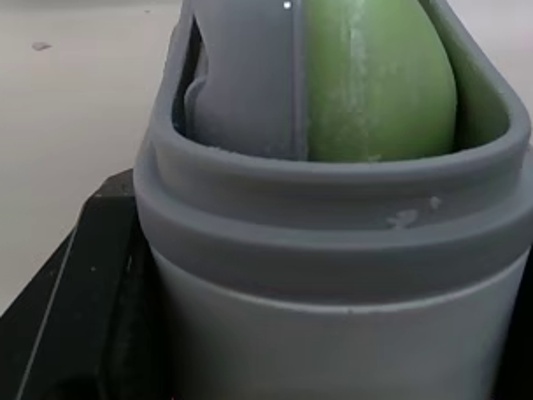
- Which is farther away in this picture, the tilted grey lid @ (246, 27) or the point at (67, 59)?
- the point at (67, 59)
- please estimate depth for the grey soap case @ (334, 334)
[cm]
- approx. 6.3 cm
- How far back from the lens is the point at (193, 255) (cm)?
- approx. 6.4 cm
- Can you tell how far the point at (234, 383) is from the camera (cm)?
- approx. 7.1 cm
